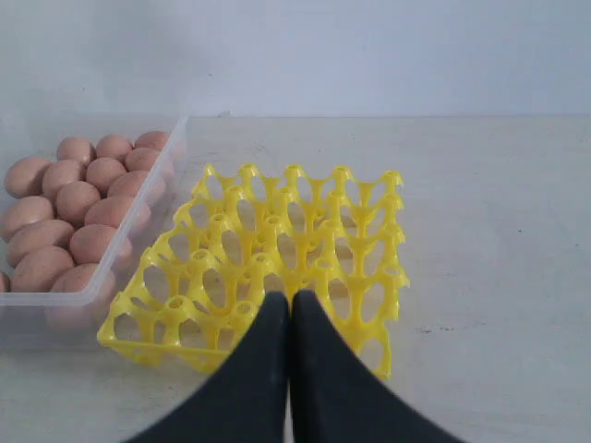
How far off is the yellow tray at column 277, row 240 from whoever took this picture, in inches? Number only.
17.2

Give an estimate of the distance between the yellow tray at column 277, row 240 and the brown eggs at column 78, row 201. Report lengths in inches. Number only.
7.5

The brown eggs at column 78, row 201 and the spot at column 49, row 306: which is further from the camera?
brown eggs at column 78, row 201

